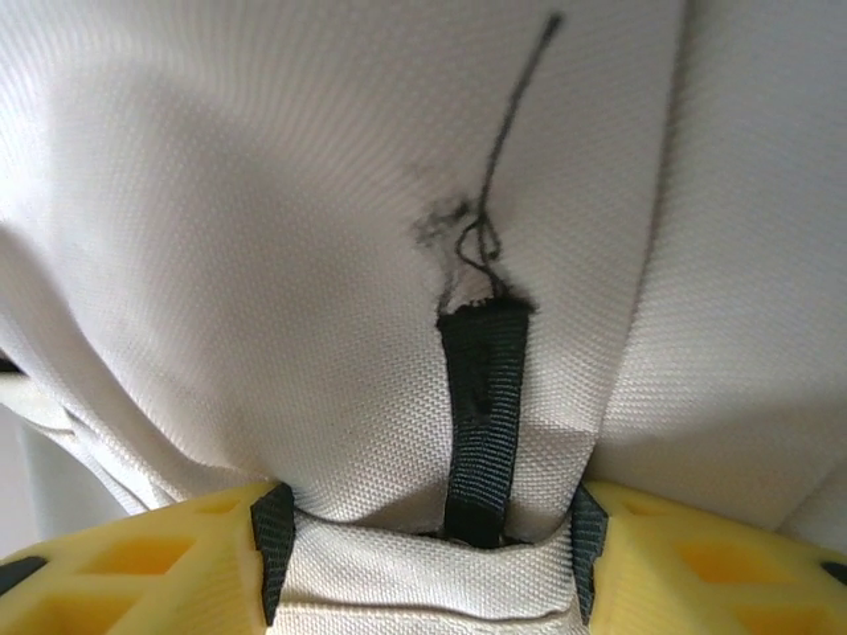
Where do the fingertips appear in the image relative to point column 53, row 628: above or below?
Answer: above
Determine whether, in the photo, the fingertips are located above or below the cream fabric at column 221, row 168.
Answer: below
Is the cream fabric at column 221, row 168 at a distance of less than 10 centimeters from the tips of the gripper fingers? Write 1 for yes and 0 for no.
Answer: 1
